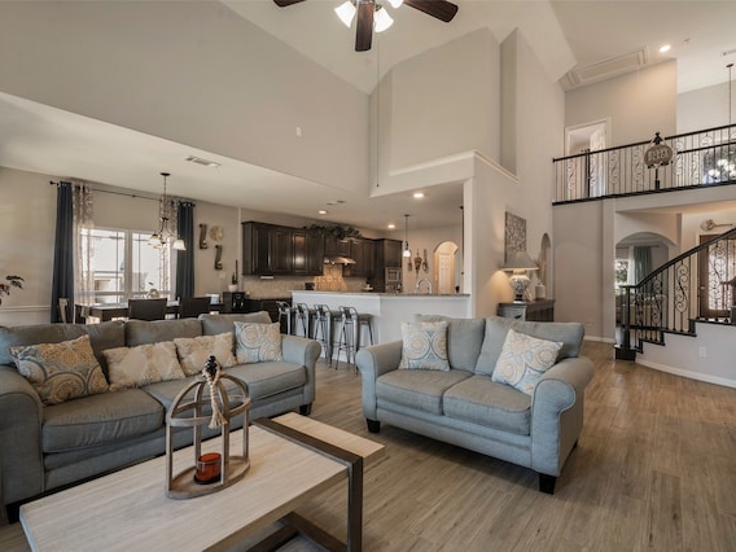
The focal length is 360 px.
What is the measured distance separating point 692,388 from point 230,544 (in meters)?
5.45

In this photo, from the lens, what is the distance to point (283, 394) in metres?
3.20

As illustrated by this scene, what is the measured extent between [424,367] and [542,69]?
23.0 ft

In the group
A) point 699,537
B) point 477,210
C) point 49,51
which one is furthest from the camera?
point 477,210

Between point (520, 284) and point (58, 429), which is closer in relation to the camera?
point (58, 429)

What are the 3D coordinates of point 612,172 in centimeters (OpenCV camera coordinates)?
(555, -234, 811)

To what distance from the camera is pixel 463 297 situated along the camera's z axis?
4.98 m

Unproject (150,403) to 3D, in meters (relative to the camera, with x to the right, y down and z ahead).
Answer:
(-1.47, 0.86, 2.42)

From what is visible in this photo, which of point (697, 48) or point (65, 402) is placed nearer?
point (65, 402)

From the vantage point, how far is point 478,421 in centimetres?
245

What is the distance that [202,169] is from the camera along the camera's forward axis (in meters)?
4.89

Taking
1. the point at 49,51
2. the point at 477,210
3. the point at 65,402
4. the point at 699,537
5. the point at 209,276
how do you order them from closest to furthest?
the point at 699,537, the point at 65,402, the point at 49,51, the point at 477,210, the point at 209,276

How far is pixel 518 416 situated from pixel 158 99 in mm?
4497

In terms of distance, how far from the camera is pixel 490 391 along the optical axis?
8.39 ft

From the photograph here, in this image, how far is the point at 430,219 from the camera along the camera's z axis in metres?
8.66

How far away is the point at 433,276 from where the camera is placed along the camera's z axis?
34.9 feet

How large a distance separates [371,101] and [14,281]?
5894 millimetres

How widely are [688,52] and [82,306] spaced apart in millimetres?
11863

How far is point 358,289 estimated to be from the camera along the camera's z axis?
1004cm

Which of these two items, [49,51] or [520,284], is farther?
[520,284]

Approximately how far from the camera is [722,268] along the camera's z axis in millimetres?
8902

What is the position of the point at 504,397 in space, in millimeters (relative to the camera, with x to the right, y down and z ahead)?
(939, 831, 2455)

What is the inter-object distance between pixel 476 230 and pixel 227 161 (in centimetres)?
340
